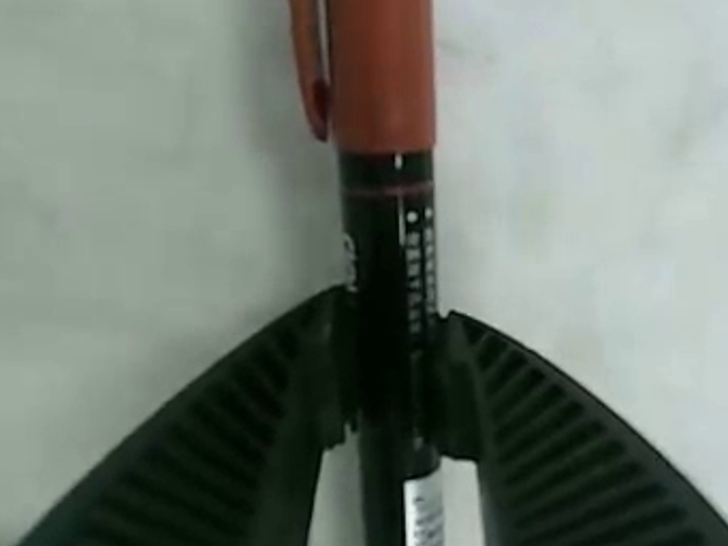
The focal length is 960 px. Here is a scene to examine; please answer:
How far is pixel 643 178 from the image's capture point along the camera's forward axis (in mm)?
128

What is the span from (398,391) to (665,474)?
0.04 m

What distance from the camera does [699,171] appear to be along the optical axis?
0.416 ft

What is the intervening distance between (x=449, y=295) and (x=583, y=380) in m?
0.02

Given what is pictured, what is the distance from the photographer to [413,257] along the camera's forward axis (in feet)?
0.39

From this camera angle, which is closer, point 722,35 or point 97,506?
point 97,506

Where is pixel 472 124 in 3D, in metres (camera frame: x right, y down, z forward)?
(0.015, -0.020, 0.128)

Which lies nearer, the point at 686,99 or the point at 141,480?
the point at 141,480

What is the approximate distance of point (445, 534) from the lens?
0.451ft

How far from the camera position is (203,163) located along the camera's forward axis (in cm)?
13.2

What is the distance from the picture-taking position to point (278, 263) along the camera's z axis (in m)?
0.13

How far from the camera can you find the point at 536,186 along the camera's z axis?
0.424ft

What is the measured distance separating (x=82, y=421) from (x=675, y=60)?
3.77 inches

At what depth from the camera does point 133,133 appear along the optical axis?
0.433 feet

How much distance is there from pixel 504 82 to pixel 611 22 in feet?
0.05

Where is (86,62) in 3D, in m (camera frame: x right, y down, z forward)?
(-0.037, -0.028, 0.131)

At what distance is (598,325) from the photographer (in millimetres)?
133

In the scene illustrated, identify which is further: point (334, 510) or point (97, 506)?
point (334, 510)

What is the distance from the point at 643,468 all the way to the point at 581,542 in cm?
1.2

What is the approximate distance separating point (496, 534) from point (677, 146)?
0.202 feet

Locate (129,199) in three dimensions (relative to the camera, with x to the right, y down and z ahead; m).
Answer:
(-0.032, -0.010, 0.134)
